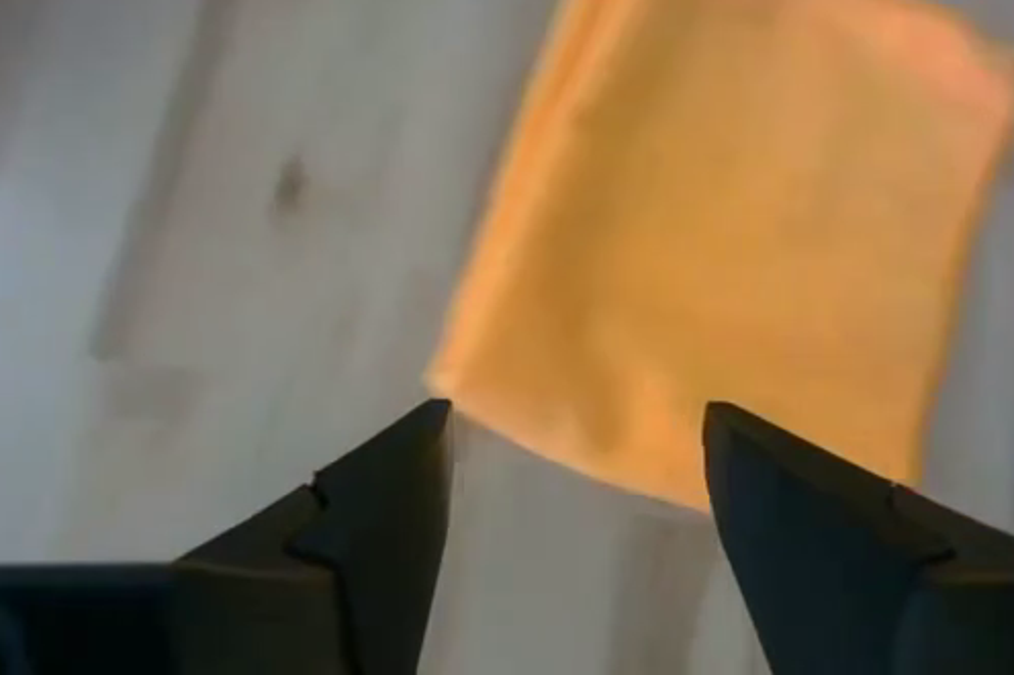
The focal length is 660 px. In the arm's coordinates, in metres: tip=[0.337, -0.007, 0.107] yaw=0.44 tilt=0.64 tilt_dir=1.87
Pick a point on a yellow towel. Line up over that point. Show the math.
Yellow towel: pixel (769, 109)
Spot straight below the gripper: (519, 464)
Gap right in the image ≈ 0.087 m
Gap up in the image ≈ 0.123 m
Image right, in the arm's axes = (cos(yaw), sin(yaw)) = (cos(0.44), sin(0.44)) = (0.905, 0.426)
Image up, in the arm's axes = (-sin(yaw), cos(yaw)) = (-0.426, 0.905)
Move = gap right × image right + gap up × image up = 0.087 × (0.905, 0.426) + 0.123 × (-0.426, 0.905) = (0.026, 0.148) m
Target = tip + move = (0.337, -0.007) + (0.026, 0.148) = (0.363, 0.141) m
Distance to move = √(0.026² + 0.148²) = 0.150 m
Lined up already (within 0.02 m)? 0.150 ≥ 0.02, so no
